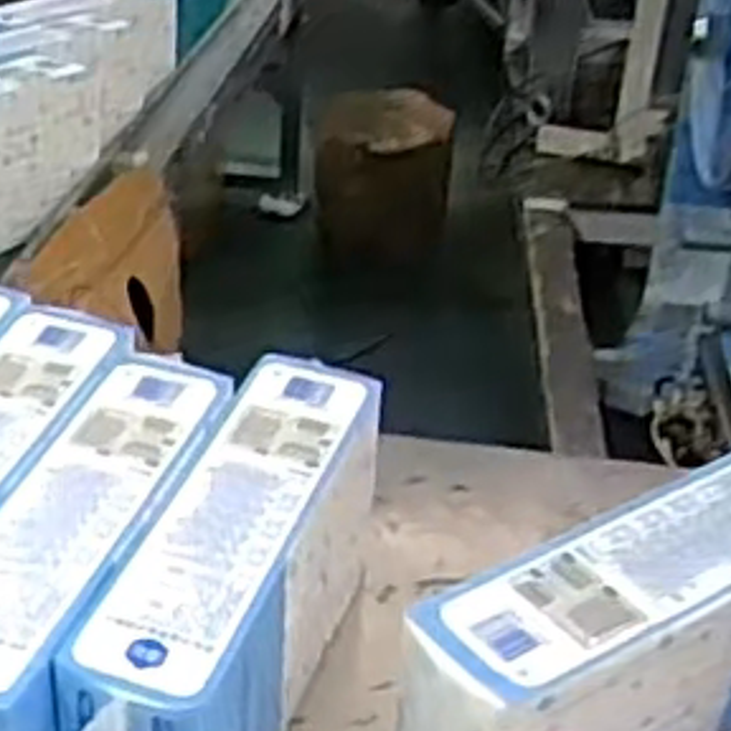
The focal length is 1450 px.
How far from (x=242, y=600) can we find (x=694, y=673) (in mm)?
265

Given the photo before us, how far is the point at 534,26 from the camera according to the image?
2.816 m

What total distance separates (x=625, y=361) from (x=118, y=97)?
1125 mm

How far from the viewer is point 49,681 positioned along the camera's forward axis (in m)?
0.739

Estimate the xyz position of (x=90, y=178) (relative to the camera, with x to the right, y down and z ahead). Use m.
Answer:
(-0.269, -0.182, 1.401)

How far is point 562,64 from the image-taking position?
8.988ft

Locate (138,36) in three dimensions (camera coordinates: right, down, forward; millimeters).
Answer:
(-247, -356, 1569)

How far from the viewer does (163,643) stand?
75.1 cm

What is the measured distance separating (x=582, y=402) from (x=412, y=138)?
28.62 inches

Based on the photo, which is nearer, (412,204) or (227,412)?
(227,412)

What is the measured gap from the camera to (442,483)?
110.8cm

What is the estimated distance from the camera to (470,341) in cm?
246.0

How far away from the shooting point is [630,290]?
2643 millimetres

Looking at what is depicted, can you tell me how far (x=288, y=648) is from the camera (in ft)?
2.807

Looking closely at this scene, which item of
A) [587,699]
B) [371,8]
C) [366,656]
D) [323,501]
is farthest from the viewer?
[371,8]

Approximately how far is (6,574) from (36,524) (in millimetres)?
41

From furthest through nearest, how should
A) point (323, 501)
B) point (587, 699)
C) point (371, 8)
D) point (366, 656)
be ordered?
point (371, 8) > point (366, 656) > point (323, 501) > point (587, 699)

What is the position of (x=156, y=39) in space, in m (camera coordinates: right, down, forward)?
(-0.234, -0.364, 1.616)

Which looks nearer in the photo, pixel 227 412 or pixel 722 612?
pixel 722 612

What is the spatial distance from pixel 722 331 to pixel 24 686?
5.543ft

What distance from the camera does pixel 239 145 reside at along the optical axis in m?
2.796

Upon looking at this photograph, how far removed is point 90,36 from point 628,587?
3.058ft
